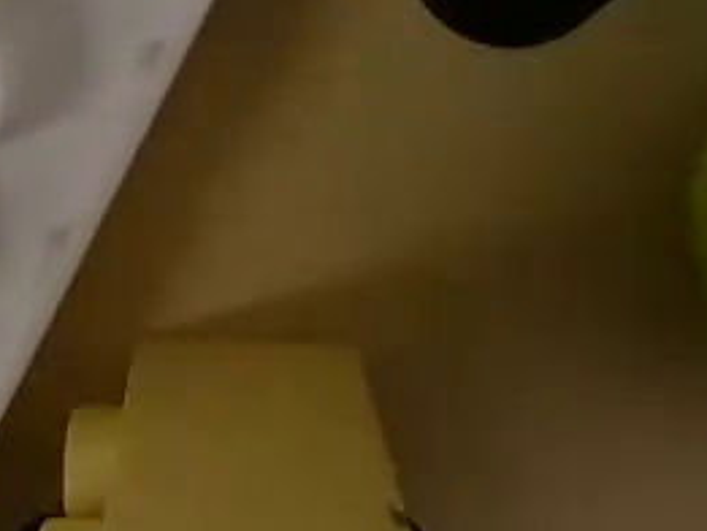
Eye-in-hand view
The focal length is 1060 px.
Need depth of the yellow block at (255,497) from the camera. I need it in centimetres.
Approximately 7.2 cm.

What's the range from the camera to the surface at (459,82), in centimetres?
Approximately 9.2 cm.

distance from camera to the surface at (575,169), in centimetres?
Approximately 9.7 cm.

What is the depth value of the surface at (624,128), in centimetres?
Approximately 9.6 cm.

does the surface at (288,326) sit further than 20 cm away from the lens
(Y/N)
N.

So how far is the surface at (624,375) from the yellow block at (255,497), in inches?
Approximately 1.8 in.

